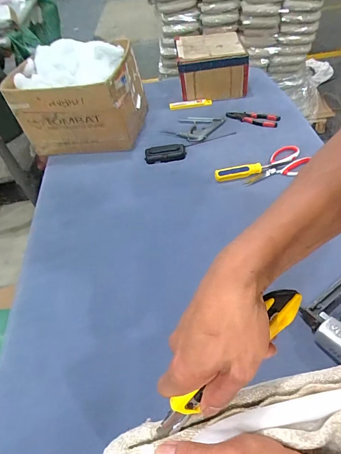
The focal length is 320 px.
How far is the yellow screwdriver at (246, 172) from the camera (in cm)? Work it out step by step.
Edges: (214, 176), (286, 164)
True size across the view ≈ 17.9 cm
Apparent size = √((286 - 214)² + (176 - 164)²) = 73 px
Distance = focal length × true size / apparent size = 320 × 17.9 / 73 = 78.5 cm
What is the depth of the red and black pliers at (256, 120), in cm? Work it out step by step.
Edges: (225, 115), (278, 121)
True size across the view ≈ 15.9 cm
Apparent size = √((278 - 225)² + (121 - 115)²) = 53 px
Distance = focal length × true size / apparent size = 320 × 15.9 / 53 = 96.0 cm
